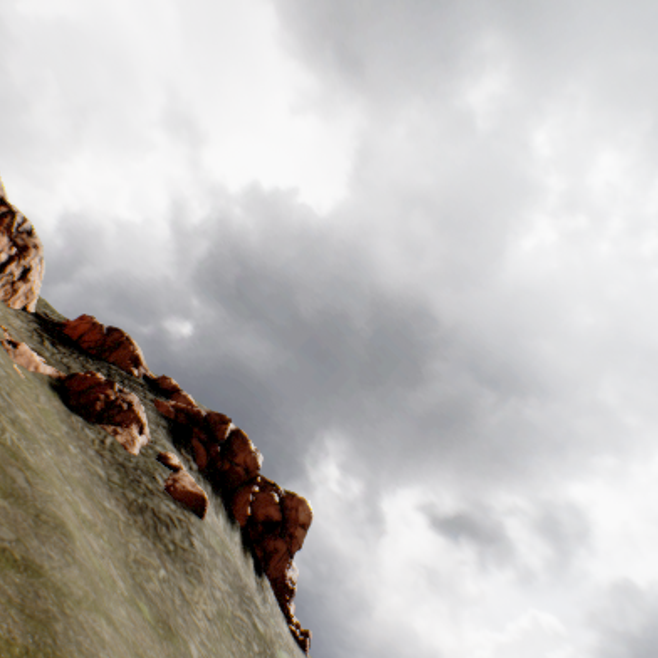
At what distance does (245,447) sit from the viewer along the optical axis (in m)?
43.9

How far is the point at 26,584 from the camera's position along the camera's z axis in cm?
1223

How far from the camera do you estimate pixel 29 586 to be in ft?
40.3

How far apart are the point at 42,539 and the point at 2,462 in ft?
10.7

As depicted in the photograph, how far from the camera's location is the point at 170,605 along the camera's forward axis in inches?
865

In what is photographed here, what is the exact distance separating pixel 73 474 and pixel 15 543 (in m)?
10.4

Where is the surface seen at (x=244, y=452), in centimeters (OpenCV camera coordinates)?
(-668, 961, 4356)

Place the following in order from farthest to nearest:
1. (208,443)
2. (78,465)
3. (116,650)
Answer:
(208,443) > (78,465) > (116,650)

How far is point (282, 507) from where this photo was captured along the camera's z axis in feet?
170

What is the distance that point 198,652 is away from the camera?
70.0 ft

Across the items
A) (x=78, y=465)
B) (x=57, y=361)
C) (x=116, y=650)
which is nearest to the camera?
(x=116, y=650)

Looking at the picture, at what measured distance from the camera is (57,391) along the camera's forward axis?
104ft

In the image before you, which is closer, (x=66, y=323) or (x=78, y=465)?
(x=78, y=465)

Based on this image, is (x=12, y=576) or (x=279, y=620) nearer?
(x=12, y=576)

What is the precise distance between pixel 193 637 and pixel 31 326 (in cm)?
2742

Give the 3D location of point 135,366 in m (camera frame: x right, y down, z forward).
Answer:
(-16.50, 3.05, 46.96)

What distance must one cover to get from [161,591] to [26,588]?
1108 centimetres

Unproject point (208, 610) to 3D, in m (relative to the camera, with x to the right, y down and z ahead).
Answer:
(-5.38, 12.57, 25.29)

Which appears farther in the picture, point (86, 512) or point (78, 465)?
point (78, 465)

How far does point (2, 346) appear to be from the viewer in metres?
29.2

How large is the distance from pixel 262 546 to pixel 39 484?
34118 millimetres

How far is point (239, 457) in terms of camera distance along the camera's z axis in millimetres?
43064

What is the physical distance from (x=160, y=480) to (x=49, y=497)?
46.4 ft
